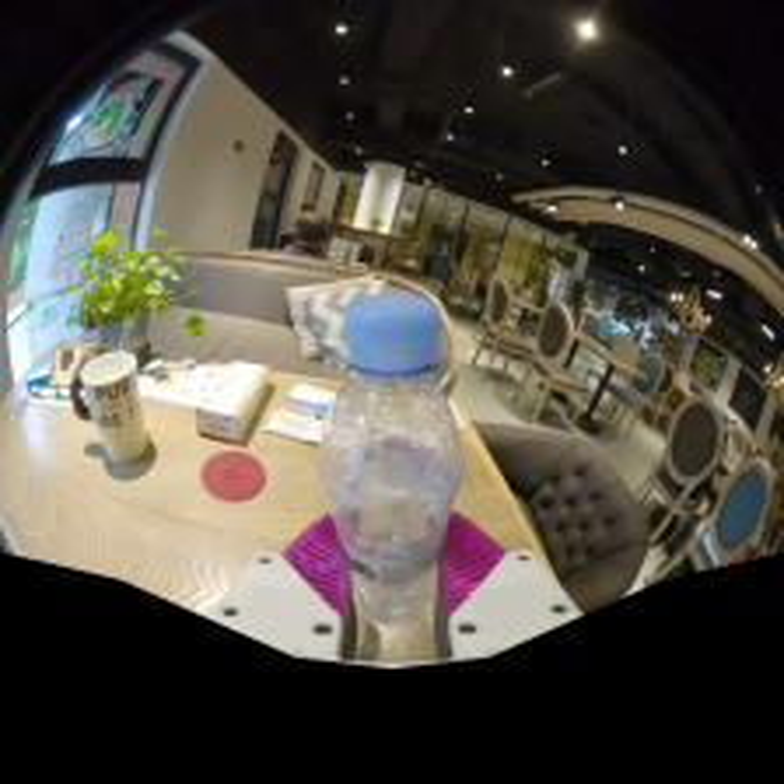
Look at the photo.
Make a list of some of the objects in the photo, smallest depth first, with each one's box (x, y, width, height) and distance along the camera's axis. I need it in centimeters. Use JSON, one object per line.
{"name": "red round coaster", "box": [203, 452, 63, 48], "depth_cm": 34.5}
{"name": "white cardboard box", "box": [196, 360, 74, 84], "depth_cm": 41.0}
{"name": "white cardboard box", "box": [284, 382, 52, 38], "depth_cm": 50.8}
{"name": "grey tufted armchair", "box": [476, 424, 175, 188], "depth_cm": 61.2}
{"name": "patterned cushion", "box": [304, 280, 81, 91], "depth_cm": 120.7}
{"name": "patterned cushion", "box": [287, 276, 91, 84], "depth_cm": 129.3}
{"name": "grey sofa", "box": [150, 248, 308, 140], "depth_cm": 133.3}
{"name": "blue chair", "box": [606, 354, 59, 80], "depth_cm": 247.1}
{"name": "patterned cushion", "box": [326, 234, 38, 28], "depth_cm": 315.7}
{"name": "green potted plant", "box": [570, 280, 18, 46], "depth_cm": 523.4}

